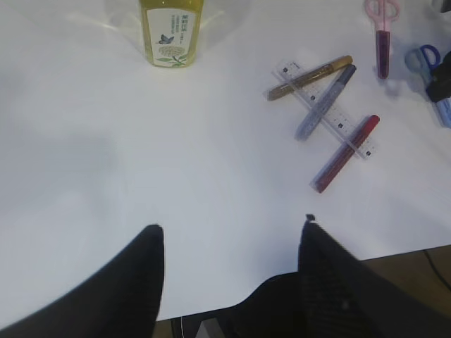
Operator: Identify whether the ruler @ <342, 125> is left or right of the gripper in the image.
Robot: Right for the ruler @ <342, 125>.
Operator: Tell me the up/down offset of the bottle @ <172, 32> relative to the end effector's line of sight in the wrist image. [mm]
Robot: Estimate: 65 millimeters up.
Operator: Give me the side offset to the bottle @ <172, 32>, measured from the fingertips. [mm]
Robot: Looks like 56 millimeters to the left.
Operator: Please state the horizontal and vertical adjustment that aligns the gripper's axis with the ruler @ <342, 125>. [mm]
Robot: Move 145 millimeters to the right and 50 millimeters down.
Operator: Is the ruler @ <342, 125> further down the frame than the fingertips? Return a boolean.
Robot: False.
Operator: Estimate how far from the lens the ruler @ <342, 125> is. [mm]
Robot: I'd estimate 447 millimeters.
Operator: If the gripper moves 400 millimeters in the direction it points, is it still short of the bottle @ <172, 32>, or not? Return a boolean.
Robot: false
